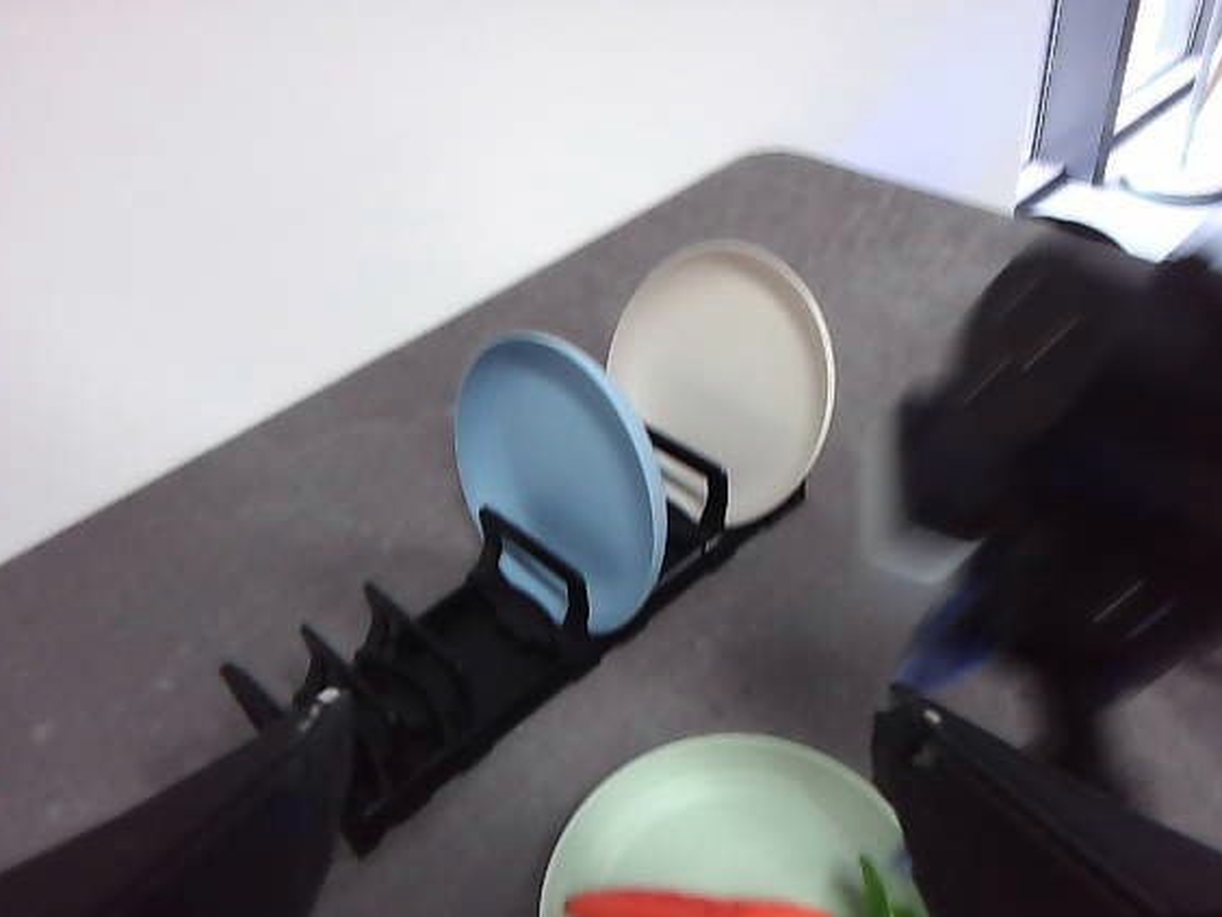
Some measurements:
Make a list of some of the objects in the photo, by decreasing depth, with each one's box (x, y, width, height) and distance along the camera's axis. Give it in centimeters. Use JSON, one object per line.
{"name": "beige plate", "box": [607, 241, 227, 284], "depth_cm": 71.7}
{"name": "blue plate", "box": [455, 332, 212, 301], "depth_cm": 65.2}
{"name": "black dish rack", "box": [221, 427, 585, 429], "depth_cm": 62.2}

